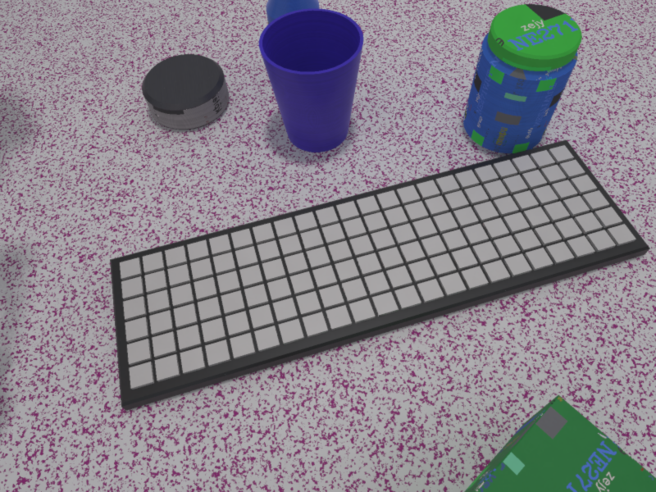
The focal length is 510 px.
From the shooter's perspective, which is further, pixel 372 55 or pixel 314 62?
pixel 372 55

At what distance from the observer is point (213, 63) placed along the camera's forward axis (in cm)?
53.1

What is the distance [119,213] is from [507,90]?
1.197 feet

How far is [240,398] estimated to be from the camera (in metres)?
0.377

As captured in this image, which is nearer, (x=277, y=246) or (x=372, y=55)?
(x=277, y=246)

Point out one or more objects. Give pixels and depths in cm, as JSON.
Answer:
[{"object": "jar", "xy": [521, 76], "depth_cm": 41.6}, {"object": "keyboard", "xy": [357, 269], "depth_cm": 41.6}, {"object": "can", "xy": [186, 91], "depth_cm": 50.9}, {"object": "cup", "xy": [313, 93], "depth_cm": 42.9}]

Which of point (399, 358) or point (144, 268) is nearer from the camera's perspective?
point (399, 358)

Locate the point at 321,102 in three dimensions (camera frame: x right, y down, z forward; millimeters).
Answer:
(-6, -125, 439)

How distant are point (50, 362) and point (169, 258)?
0.394 feet

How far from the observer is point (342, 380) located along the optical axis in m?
0.381

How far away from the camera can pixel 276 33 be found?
45.5cm

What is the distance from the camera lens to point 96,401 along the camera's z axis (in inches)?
14.93

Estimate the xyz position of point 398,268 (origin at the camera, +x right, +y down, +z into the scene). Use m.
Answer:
(0.057, 0.018, 0.411)

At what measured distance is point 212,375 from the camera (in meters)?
0.372

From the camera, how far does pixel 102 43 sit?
61.3 cm

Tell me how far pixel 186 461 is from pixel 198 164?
277mm

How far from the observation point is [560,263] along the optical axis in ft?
1.351

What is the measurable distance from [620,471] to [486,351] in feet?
0.415
